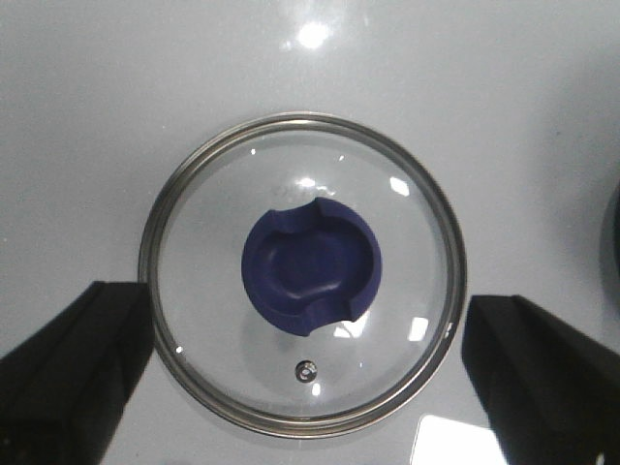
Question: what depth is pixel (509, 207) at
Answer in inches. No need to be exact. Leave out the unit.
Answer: 11

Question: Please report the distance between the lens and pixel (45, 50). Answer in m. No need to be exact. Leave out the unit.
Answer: 0.27

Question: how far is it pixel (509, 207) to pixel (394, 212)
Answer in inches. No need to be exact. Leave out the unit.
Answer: 3

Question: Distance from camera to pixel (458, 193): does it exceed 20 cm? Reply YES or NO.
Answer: YES

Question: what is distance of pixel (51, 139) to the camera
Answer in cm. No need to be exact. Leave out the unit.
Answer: 27

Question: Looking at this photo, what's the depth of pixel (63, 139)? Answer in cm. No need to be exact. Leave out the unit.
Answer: 27

